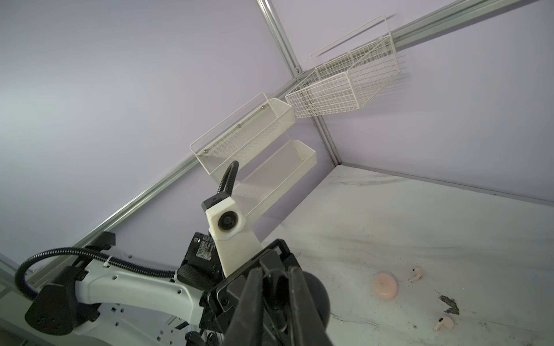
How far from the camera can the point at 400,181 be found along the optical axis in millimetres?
623

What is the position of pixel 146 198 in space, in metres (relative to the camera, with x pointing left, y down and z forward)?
(0.392, 0.084, 0.600)

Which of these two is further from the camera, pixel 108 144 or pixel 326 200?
pixel 326 200

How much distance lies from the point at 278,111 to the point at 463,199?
0.562 m

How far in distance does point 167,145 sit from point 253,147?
0.278 metres

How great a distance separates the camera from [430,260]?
1.372 feet

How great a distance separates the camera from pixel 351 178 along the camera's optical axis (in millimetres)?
763

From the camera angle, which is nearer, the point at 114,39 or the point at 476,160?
the point at 476,160

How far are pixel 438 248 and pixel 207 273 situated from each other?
0.482m

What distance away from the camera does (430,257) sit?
1.388ft

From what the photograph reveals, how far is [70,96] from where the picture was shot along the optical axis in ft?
1.662

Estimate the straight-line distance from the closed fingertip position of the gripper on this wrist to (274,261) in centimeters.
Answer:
11.1

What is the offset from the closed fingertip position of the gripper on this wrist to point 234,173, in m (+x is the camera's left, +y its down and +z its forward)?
(0.056, -0.045, 0.177)

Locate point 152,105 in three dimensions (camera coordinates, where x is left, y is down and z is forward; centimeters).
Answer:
(36.5, -18.0, 58.4)

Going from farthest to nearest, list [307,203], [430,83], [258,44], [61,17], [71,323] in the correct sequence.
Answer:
[307,203]
[258,44]
[61,17]
[430,83]
[71,323]

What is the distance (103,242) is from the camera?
0.317m

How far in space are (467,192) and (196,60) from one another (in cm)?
83.1

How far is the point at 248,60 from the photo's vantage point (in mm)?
686

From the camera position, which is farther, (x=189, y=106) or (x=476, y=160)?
(x=189, y=106)

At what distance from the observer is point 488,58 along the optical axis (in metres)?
0.342

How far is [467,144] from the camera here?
45.1 cm

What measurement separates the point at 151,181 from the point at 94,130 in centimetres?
19.3

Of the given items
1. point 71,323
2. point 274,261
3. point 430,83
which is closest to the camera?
point 274,261

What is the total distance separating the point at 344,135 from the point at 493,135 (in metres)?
0.423

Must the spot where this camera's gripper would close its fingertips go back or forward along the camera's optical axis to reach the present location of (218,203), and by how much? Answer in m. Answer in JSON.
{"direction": "forward", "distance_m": 0.109}

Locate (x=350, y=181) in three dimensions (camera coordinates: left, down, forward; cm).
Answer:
(-29.9, 4.5, 75.4)

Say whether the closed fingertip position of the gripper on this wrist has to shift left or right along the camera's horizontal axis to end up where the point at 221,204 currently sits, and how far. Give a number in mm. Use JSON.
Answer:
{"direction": "left", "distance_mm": 55}
